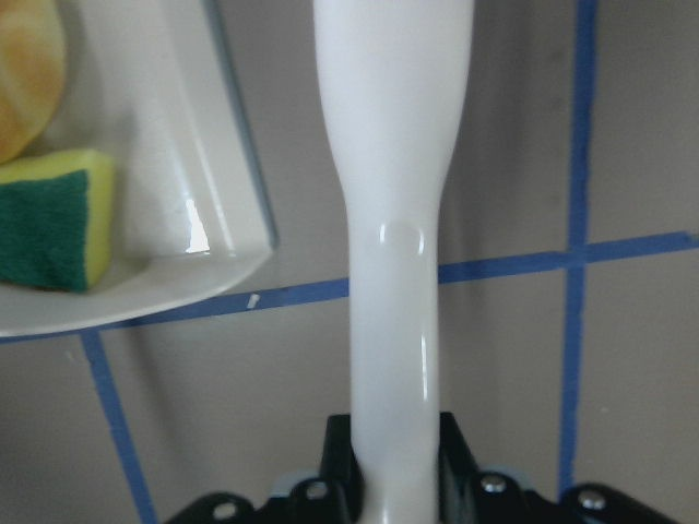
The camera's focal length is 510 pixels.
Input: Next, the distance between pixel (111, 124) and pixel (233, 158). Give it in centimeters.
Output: around 5.2 cm
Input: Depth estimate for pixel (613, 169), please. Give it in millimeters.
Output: around 230 mm
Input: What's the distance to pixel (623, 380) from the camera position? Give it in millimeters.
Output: around 268 mm
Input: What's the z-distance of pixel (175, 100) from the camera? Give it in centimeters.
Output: around 21.1 cm
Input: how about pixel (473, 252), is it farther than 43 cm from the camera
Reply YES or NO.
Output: NO
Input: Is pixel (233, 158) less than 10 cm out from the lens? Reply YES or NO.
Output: NO
